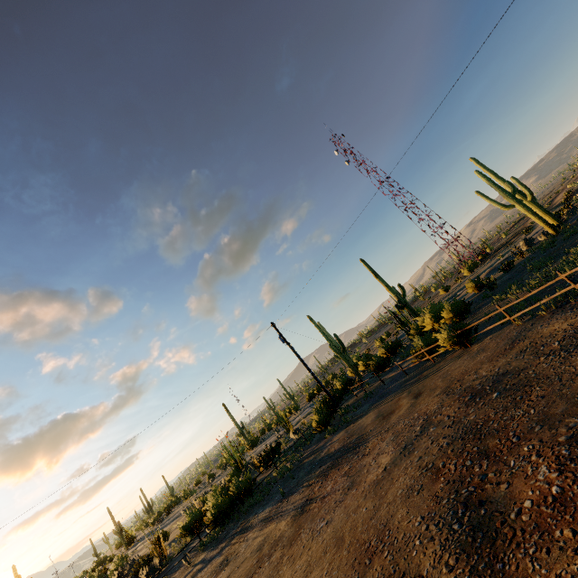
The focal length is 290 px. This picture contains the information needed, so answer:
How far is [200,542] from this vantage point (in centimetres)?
1570

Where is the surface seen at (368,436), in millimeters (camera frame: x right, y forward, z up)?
(3382, 12367, -6319)

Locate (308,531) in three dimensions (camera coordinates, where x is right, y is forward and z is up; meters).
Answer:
(0.55, 8.17, -6.86)

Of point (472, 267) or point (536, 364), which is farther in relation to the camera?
point (472, 267)

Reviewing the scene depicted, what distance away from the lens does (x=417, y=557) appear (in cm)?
443

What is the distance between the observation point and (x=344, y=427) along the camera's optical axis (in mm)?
16953

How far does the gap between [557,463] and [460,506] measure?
162 centimetres

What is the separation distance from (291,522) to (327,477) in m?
2.15

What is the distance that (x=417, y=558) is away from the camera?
4.42 meters

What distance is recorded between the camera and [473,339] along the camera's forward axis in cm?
1359

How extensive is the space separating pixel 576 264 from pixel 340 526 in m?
13.8

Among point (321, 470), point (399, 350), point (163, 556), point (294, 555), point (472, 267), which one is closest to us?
point (294, 555)

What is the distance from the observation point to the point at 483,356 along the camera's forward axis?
10719 millimetres

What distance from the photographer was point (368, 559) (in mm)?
5266

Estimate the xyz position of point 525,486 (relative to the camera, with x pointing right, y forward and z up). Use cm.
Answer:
(336, 411, -281)

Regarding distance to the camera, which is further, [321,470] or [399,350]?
[399,350]

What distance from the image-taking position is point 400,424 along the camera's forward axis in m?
10.6

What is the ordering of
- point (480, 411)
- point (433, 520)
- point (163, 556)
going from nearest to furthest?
point (433, 520), point (480, 411), point (163, 556)

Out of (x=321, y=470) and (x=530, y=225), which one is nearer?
(x=321, y=470)

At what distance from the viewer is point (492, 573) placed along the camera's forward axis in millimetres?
3414

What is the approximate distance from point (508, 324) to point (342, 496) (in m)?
9.65

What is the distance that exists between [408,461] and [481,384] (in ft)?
10.7

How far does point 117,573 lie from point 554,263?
40356mm
